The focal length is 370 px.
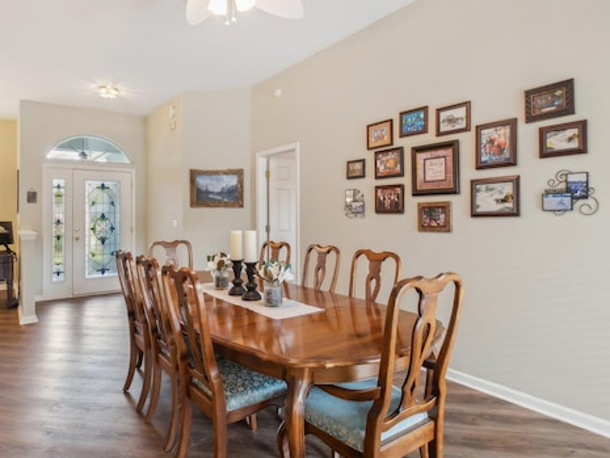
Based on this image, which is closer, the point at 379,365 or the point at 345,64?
the point at 379,365

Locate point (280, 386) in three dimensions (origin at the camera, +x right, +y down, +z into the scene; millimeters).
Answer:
(-124, 748, 1784)

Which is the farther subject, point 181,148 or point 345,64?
point 181,148

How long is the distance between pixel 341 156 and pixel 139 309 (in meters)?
2.34

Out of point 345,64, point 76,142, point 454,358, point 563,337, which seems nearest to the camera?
point 563,337

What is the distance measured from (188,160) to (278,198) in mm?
1310

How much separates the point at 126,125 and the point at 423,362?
6.01 metres

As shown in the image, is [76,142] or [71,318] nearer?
[71,318]

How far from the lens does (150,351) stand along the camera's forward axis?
227 cm

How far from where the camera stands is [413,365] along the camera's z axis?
1359 millimetres

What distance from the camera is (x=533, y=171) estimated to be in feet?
7.96

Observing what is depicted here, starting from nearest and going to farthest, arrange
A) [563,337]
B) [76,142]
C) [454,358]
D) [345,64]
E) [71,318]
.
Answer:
[563,337]
[454,358]
[345,64]
[71,318]
[76,142]

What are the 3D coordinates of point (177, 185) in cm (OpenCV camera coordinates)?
(-175, -59, 497)

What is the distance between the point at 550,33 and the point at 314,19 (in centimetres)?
177

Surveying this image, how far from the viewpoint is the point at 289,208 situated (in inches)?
199

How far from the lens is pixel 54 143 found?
5.25 metres

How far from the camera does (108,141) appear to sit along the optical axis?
5779mm

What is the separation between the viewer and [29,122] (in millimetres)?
5024

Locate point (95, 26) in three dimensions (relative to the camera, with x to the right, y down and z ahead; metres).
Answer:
(-1.86, -1.78, 3.14)

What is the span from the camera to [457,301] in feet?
4.79

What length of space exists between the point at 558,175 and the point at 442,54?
1.22 m

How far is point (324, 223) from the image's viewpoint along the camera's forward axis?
390 cm

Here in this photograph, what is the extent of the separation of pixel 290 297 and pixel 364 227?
1355mm
